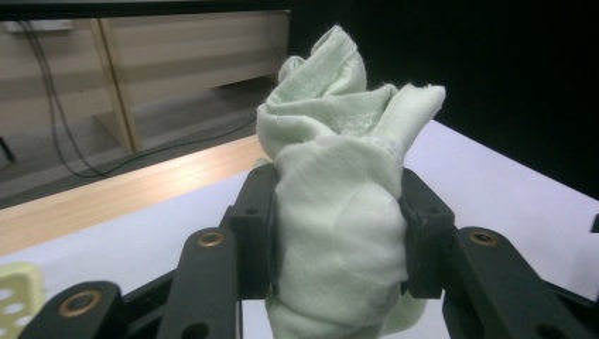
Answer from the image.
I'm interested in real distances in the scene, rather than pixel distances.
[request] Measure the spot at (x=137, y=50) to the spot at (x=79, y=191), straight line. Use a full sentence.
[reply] The real-world distance between the spot at (x=137, y=50) and the spot at (x=79, y=191) is approximately 1.09 m.
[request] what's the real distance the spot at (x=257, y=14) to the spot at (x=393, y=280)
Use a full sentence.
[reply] From the spot at (x=257, y=14) to the spot at (x=393, y=280) it is 1.69 m.
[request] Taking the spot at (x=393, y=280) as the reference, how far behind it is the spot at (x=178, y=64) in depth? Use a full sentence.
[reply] The spot at (x=178, y=64) is more remote from the camera than the spot at (x=393, y=280) by 1.33 m.
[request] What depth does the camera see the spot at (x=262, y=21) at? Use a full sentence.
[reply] The camera is separated from the spot at (x=262, y=21) by 1.58 m.
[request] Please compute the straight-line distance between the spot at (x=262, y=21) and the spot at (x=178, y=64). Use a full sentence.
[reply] The spot at (x=262, y=21) and the spot at (x=178, y=64) sit about 0.49 m from each other.
